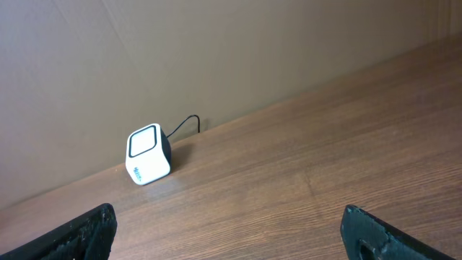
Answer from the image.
width of the rounded white scanner seen at 148,157, in inches? Use a full sentence.

The rounded white scanner seen at 148,157 is approximately 3.9in in width.

What's the camera depth reading for the rounded white scanner seen at 148,157, in inches? Use a full sentence.

The distance between the lens and the rounded white scanner seen at 148,157 is 19.7in.

